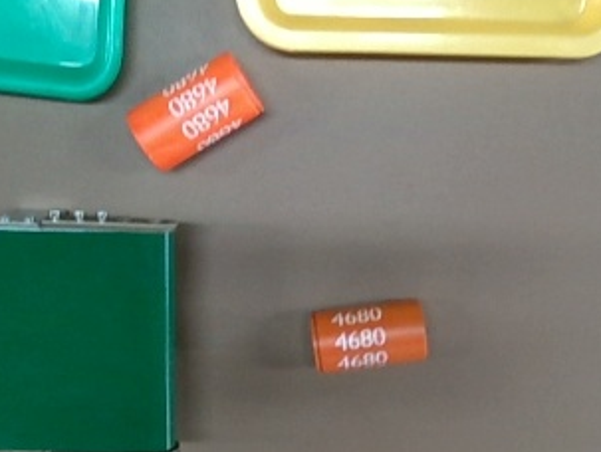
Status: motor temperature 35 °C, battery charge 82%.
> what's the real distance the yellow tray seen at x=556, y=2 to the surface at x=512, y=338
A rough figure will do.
0.24 metres
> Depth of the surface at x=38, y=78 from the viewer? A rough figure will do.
0.52 metres
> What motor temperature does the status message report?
The motor temperature is 35 °C.
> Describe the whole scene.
Two orange cylinders with white printed numbers lie on a plain grey-brown surface. Parts of a green tray and a yellow tray show along the top edge. A dark green, box-like object with a metallic edge and small screw-like fittings is at the left.
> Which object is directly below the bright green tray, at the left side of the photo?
A dark green box-like object
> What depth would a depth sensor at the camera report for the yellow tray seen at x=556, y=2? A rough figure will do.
0.53 metres
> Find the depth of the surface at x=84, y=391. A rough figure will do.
0.51 metres
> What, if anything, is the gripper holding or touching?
Nothing visible
